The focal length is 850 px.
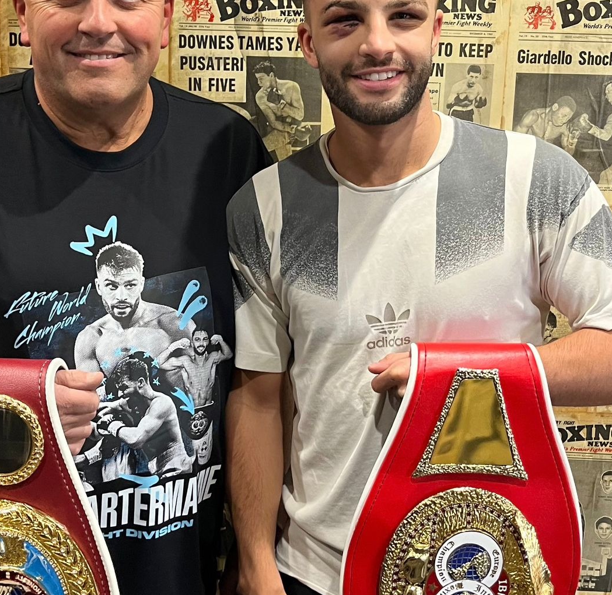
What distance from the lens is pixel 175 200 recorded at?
124 centimetres

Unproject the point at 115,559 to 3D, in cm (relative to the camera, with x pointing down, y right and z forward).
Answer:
(39, -28, 123)

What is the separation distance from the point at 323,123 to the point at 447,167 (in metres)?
0.41

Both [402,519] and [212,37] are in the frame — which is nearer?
[402,519]

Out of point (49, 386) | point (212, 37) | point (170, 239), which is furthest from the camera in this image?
point (212, 37)

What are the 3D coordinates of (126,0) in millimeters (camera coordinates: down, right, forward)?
(-409, -247, 1165)

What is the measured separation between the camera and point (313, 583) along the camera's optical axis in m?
1.26

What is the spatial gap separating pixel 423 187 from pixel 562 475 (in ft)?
1.42

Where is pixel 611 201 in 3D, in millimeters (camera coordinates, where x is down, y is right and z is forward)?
(-176, 558, 1605)

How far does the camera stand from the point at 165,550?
1245 millimetres

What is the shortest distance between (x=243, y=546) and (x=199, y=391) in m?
0.25

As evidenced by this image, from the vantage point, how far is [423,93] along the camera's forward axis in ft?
3.91

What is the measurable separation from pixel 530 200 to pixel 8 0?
3.17ft

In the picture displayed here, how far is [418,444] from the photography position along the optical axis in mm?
1105

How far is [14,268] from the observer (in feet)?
3.82

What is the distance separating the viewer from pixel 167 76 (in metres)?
1.54

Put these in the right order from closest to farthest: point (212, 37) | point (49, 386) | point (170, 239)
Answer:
1. point (49, 386)
2. point (170, 239)
3. point (212, 37)

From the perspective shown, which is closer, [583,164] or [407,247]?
[407,247]

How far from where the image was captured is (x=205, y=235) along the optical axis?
4.12 ft

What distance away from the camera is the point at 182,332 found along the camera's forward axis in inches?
48.4

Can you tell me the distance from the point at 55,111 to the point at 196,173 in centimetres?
22

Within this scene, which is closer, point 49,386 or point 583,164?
point 49,386

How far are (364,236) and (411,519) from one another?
0.39 m
